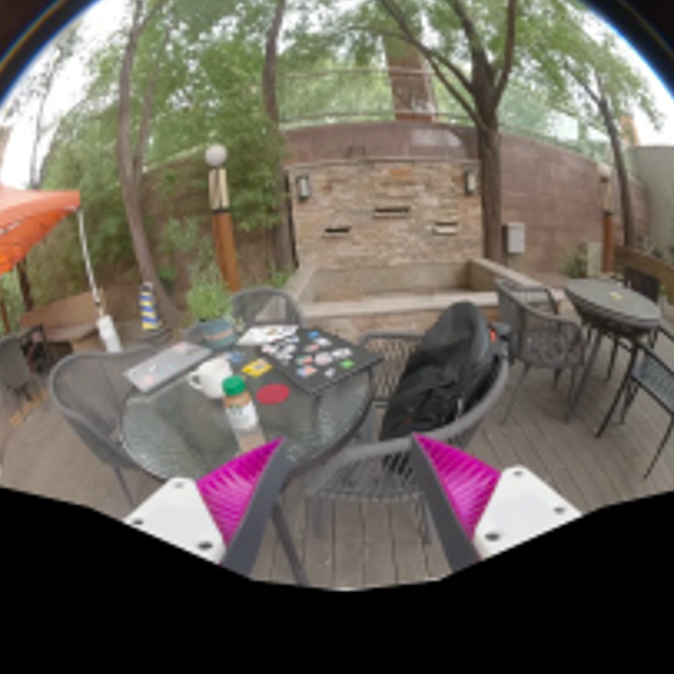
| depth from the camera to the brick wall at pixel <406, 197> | 10.9 ft |
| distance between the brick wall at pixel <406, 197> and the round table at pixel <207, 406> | 11.4 ft |
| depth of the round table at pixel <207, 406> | 2.3 ft |
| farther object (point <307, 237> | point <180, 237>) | point <307, 237> |
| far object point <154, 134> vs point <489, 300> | point <154, 134> |
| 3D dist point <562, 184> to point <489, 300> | 11.0 ft |
